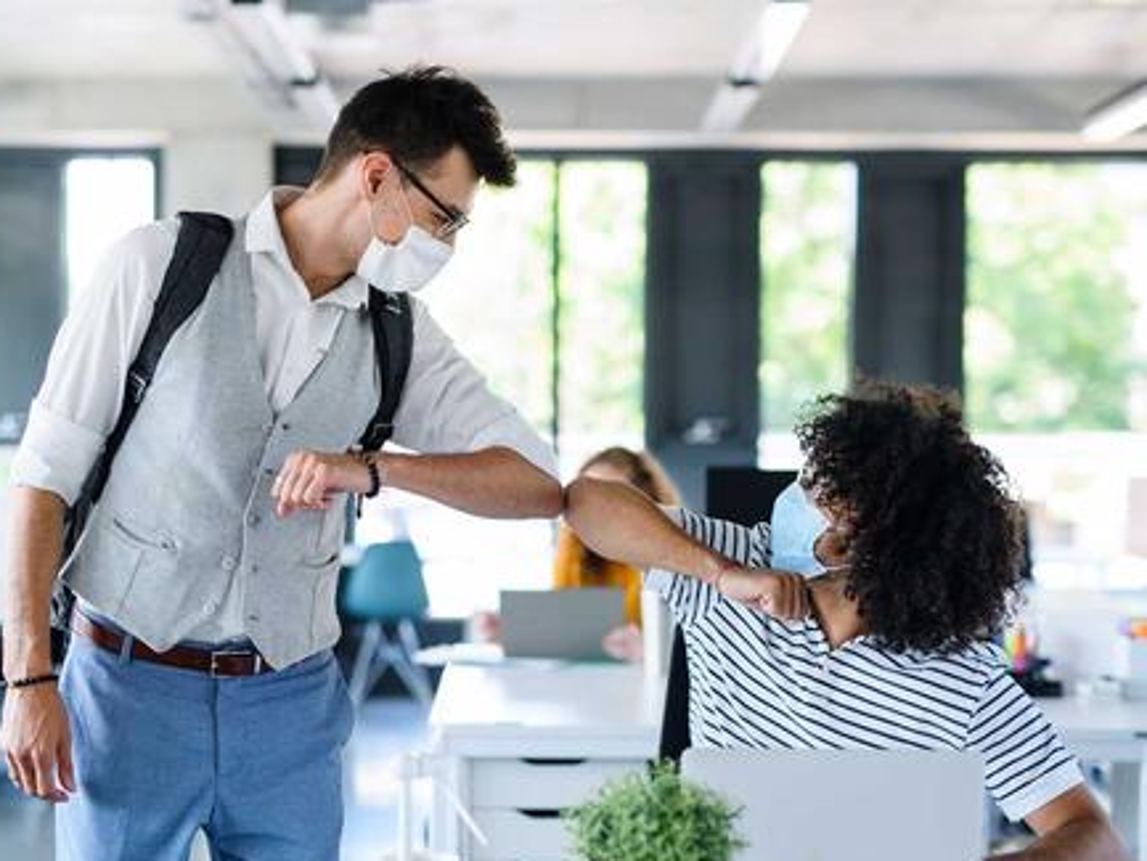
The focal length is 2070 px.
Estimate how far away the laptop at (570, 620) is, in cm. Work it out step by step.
Endpoints: (499, 623), (625, 623)
Actual size ~ 30.6 cm
Size in pixels = 625 - 499 = 126 px
Depth = focal length * actual size / size in pixels = 2070 * 30.6 / 126 = 502.7 cm
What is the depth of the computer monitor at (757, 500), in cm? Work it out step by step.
Endpoints: (705, 476), (797, 476)
Actual size ~ 15.4 cm
Size in pixels = 797 - 705 = 92 px
Depth = focal length * actual size / size in pixels = 2070 * 15.4 / 92 = 346.5 cm
